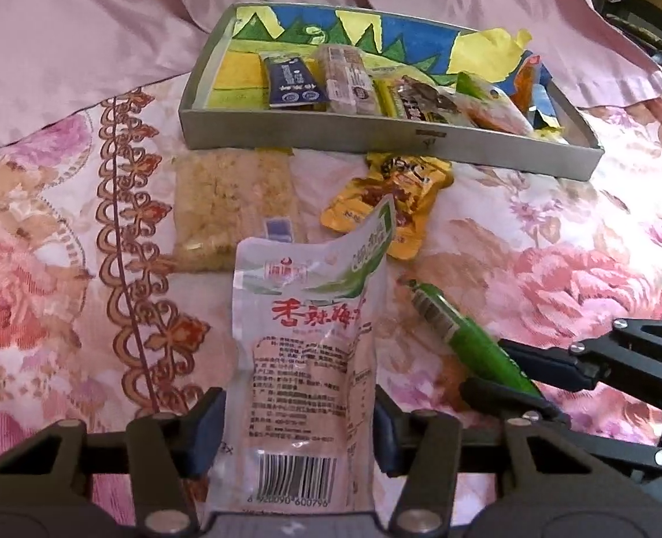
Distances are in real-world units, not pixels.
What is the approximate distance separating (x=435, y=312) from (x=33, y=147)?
0.323m

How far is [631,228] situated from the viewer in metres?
0.300

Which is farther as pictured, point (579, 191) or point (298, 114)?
point (579, 191)

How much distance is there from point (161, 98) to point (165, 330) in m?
0.236

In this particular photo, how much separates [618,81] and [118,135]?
22.48 inches

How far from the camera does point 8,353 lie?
179 mm

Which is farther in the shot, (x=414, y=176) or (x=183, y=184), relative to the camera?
(x=414, y=176)

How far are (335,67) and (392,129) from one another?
0.295 feet

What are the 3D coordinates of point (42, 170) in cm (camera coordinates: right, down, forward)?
(-21.5, -7.8, 26.4)

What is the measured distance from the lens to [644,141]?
0.394 m

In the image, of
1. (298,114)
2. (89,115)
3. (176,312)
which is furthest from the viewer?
(89,115)

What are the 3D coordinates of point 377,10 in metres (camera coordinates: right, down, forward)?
(0.062, -0.309, 0.445)

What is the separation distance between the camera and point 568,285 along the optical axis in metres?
0.254

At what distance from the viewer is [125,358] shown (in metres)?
0.193

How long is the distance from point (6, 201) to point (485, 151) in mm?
358

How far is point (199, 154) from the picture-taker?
287 mm

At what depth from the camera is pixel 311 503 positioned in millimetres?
122

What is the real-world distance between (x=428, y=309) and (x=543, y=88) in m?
0.329

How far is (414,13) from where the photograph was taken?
0.481 meters

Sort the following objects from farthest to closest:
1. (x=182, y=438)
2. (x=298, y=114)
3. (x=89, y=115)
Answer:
(x=89, y=115)
(x=298, y=114)
(x=182, y=438)

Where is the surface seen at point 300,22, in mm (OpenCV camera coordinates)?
(-30, -286, 438)

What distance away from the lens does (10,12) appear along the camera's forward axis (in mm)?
300

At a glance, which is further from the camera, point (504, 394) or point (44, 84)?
point (44, 84)
